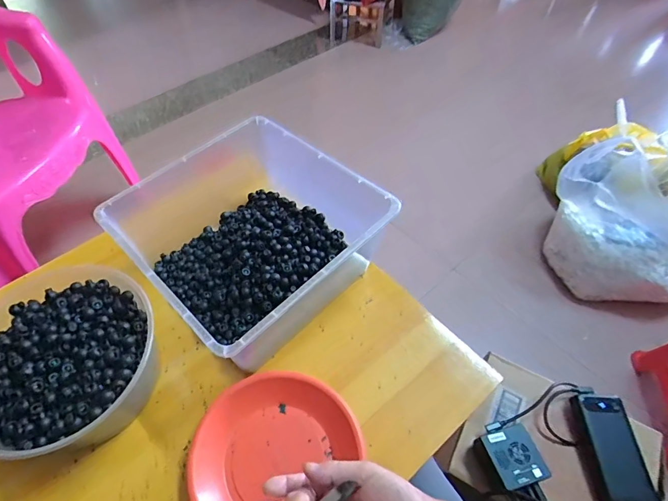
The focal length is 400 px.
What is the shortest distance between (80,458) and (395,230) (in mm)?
973

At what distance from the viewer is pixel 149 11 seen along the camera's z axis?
2.31 meters

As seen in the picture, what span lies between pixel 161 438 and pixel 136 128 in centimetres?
143.3

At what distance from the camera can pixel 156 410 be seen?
49.5 cm

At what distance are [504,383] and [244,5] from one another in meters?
2.03

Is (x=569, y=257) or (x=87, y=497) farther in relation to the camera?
(x=569, y=257)

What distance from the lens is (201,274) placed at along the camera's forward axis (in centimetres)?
58.9

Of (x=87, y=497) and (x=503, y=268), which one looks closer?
(x=87, y=497)

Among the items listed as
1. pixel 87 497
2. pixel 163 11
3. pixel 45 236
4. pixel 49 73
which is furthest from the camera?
pixel 163 11

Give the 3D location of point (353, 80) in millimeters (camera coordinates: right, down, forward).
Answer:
(90, -819, 1941)

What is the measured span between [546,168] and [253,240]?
1075 millimetres

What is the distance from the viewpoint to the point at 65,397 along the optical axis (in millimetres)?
418

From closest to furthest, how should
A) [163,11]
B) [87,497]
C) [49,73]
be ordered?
[87,497] → [49,73] → [163,11]

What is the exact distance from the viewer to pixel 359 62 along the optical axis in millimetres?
1893

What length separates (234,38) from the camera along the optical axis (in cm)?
207.2

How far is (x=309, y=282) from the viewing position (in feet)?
1.48

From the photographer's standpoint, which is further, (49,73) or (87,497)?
(49,73)

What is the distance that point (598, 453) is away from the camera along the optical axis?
0.62 metres

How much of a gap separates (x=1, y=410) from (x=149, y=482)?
0.18m

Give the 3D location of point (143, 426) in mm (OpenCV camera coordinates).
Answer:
(-239, 221, 482)

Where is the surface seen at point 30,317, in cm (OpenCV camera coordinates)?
(-38.3, 8.4, 47.2)

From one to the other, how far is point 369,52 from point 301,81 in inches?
13.47

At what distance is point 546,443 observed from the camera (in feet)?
2.11
